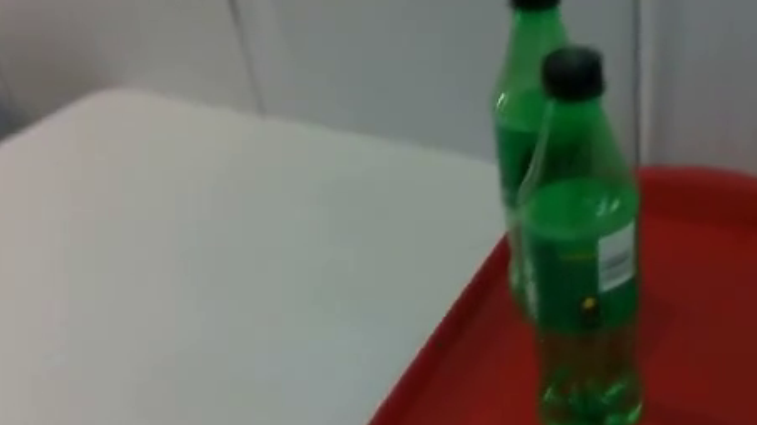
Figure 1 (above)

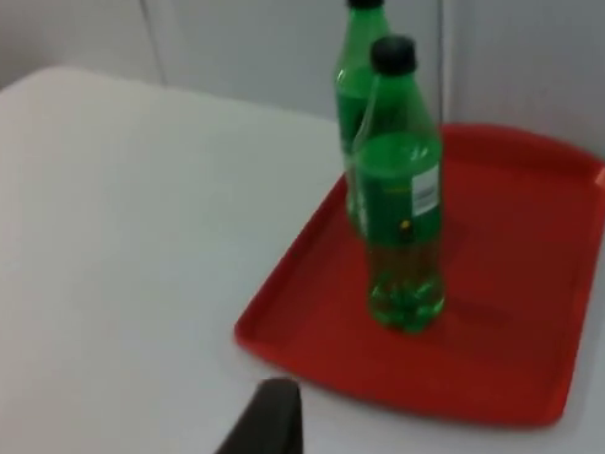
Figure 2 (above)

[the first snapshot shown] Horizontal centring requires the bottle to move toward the left.
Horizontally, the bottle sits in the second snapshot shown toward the right.
